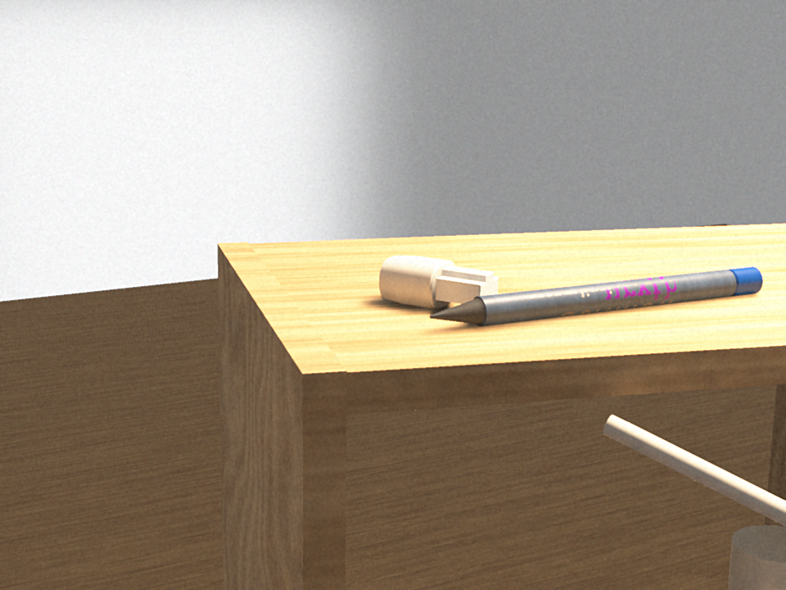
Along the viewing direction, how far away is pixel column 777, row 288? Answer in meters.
0.429 metres.
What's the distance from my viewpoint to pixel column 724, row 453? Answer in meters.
3.391 metres.
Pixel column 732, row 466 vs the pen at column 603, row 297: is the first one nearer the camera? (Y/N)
N.
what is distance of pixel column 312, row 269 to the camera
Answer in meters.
0.446 metres.
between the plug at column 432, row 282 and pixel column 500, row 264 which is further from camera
Pixel column 500, row 264.
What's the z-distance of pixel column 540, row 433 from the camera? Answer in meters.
3.517 metres.
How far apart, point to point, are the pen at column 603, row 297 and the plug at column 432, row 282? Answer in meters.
0.051 metres.
